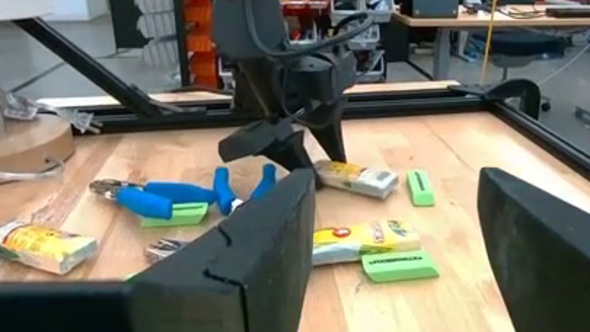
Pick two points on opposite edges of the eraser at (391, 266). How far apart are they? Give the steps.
True size ≈ 5.4 cm
Edge pixels: (364, 269), (433, 262)
Apparent size = sqrt((433 - 364)^2 + (269 - 262)^2) = 69 px
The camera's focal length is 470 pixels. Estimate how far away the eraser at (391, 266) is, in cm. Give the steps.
Distance = focal length * true size / apparent size = 470 * 5.4 / 69 = 36.8 cm
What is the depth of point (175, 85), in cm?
275.7
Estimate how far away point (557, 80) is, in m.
4.049
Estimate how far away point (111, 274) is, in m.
0.364
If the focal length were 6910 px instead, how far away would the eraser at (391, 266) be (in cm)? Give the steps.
Distance = focal length * true size / apparent size = 6910 * 5.4 / 69 = 540.8 cm
